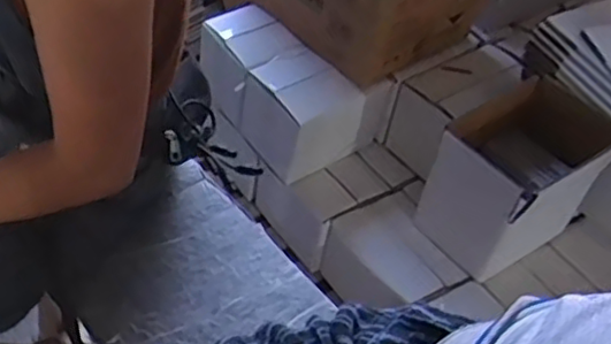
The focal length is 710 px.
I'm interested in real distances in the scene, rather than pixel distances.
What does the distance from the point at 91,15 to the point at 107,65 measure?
1.63 inches

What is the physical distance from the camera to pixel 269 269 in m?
0.852

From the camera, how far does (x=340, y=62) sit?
1.375 meters

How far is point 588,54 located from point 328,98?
0.417 m

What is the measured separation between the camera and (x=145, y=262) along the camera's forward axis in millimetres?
813

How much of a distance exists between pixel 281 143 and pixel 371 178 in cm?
20.5

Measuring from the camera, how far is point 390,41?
1.299 metres

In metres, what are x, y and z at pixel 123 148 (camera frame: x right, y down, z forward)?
(-0.149, -0.019, 0.561)

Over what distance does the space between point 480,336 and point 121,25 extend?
34.0 centimetres

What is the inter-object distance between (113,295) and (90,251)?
0.185ft

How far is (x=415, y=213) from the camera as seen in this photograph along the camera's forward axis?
140.2 cm

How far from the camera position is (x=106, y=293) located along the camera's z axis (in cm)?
76.5

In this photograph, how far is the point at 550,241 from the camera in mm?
1390

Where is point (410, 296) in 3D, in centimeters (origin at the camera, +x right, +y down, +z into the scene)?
(17.2, 21.8, 128.3)

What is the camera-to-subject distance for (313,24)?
53.17 inches

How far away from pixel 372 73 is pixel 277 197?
306 millimetres

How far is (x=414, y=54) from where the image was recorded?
135.7 centimetres

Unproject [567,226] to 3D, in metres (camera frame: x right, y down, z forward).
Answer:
(0.454, 0.100, 1.388)
